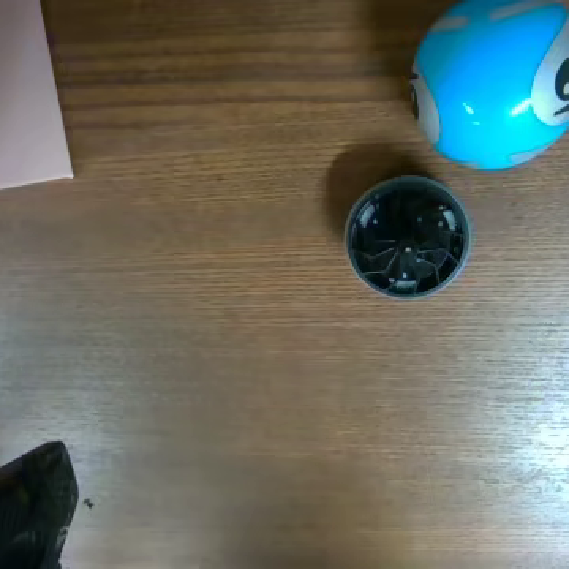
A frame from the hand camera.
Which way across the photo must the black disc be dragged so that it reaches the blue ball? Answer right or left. right
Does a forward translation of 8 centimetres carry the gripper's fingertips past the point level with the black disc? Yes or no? No.
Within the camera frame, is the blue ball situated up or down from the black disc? up
